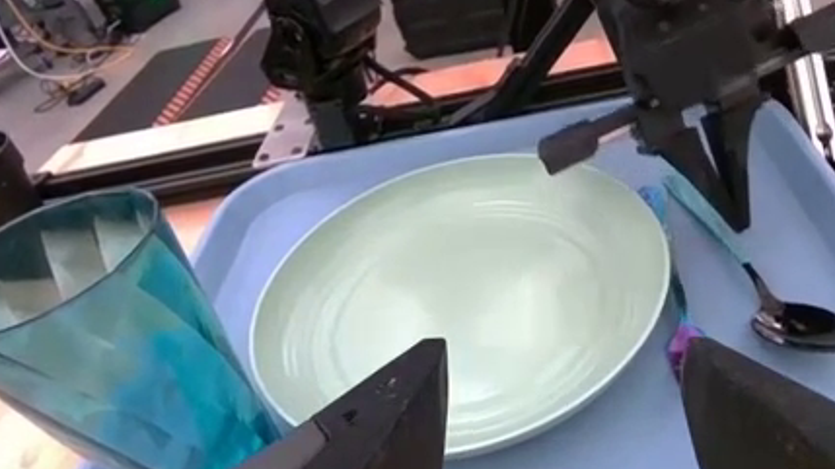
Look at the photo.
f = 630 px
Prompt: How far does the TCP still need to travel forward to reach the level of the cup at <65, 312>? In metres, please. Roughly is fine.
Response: That'd be 0.10 m.

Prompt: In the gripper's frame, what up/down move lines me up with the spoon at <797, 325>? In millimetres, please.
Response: Move 84 mm down.

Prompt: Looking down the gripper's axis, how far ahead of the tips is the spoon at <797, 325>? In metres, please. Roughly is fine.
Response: Roughly 0.20 m.

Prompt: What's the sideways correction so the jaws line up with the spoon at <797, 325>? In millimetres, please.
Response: 138 mm right, roughly.

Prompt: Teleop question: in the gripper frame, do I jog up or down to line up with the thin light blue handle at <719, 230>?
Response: It's down.

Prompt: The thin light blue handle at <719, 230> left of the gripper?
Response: No.

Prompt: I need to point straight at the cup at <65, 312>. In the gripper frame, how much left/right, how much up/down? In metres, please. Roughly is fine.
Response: The sideways and vertical offset from the gripper's axis to the cup at <65, 312> is 0.16 m left and 0.03 m down.

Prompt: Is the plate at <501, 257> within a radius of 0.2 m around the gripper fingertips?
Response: No.

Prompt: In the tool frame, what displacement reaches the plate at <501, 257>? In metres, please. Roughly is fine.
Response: It's 0.02 m left, 0.08 m down and 0.30 m forward.

